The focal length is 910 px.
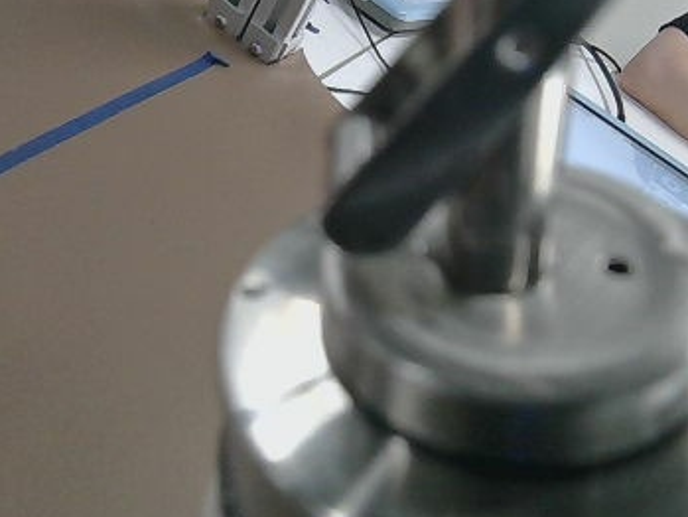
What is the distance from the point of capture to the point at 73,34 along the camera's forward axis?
0.578 meters

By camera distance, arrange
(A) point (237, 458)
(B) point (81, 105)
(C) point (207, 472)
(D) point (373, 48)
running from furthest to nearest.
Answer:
(D) point (373, 48)
(B) point (81, 105)
(C) point (207, 472)
(A) point (237, 458)

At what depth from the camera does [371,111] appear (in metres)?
0.137

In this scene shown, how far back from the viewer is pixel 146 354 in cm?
44.4

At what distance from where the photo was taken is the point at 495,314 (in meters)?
0.135

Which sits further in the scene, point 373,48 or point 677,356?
point 373,48

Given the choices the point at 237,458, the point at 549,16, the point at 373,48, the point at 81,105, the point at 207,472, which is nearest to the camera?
the point at 549,16

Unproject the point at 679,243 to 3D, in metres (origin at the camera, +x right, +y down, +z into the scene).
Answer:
(0.054, -0.002, 0.145)

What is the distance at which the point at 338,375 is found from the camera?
141 mm

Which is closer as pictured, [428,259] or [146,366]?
[428,259]

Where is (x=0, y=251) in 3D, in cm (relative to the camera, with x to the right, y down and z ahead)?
(-16.4, -0.4, 44.4)

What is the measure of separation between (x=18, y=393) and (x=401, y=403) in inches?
12.13

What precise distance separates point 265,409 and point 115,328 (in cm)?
32.2

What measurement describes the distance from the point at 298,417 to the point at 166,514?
0.280m

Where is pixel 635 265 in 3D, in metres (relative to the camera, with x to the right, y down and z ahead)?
(0.046, 0.001, 0.142)

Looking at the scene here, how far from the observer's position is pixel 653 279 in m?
0.139

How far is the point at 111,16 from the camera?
60.8cm

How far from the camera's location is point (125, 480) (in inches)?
15.64

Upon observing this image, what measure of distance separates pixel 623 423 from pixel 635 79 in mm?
1160

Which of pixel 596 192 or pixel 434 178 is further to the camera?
pixel 596 192

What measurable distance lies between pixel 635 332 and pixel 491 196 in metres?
0.028

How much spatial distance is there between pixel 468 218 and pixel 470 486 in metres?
0.038

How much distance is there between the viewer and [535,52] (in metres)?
0.120
